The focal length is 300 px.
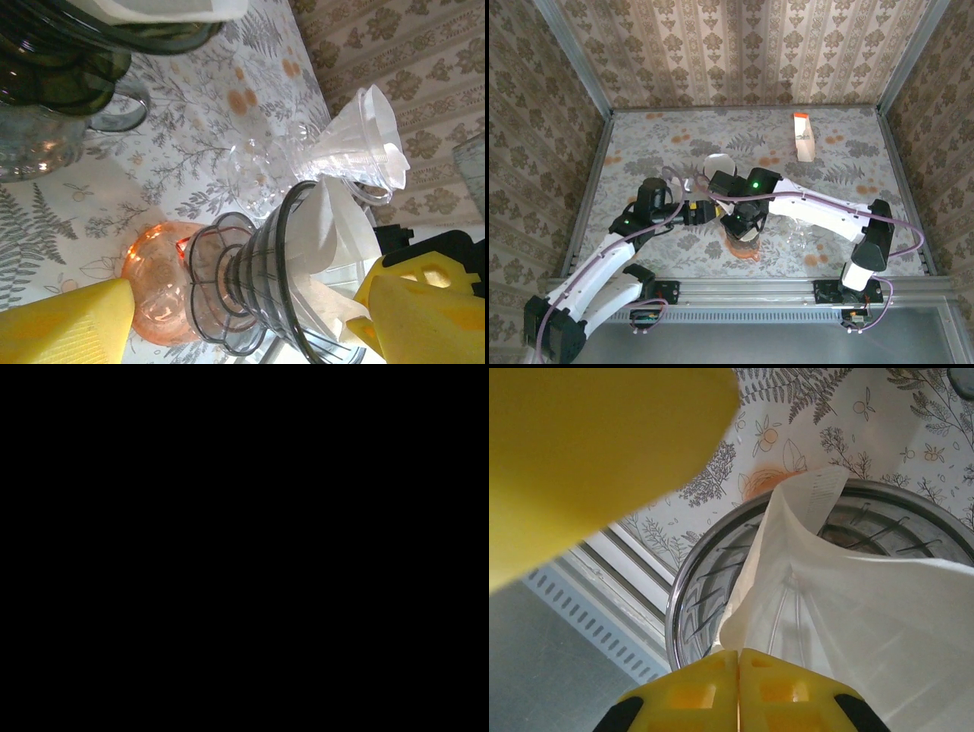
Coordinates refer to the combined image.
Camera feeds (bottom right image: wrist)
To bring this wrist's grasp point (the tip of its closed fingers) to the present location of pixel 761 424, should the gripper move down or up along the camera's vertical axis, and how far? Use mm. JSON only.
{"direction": "up", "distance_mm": 133}

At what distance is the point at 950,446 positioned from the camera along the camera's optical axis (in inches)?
8.43

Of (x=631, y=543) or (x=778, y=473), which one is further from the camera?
(x=631, y=543)

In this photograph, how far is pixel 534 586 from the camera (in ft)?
1.01

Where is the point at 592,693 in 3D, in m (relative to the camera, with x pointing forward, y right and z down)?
(0.339, -0.164, 0.167)

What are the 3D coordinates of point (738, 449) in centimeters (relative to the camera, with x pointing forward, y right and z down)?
(23.7, 0.3, -8.0)

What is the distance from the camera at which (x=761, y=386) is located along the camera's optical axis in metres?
0.22

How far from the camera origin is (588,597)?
0.988 ft

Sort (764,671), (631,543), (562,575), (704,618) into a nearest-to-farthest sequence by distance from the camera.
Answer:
(764,671) < (704,618) < (631,543) < (562,575)

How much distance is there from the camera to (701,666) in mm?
77

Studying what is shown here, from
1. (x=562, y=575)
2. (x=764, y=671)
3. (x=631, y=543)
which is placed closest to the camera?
(x=764, y=671)

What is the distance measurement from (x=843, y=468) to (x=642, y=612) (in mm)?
226

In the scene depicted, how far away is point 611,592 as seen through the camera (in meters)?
0.29

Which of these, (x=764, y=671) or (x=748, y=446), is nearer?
(x=764, y=671)

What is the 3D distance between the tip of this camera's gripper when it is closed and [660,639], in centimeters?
22.9

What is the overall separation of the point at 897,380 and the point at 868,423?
3.2cm

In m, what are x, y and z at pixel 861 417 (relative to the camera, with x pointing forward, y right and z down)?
(0.217, 0.095, -0.098)

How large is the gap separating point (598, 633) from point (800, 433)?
27.9cm

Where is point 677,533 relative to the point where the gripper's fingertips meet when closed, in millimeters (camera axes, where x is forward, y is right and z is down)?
(172, -51, -51)

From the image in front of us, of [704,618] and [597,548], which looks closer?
[704,618]

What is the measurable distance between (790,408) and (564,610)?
29.4 centimetres

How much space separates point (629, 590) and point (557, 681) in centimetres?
16.1

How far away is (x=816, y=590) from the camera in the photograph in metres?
0.19

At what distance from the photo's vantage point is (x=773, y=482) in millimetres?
240

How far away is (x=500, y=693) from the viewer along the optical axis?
14.25 inches

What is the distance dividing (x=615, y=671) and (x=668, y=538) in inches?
6.69

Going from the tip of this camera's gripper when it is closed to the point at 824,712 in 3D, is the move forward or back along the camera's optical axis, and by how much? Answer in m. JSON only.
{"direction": "back", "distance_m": 0.036}
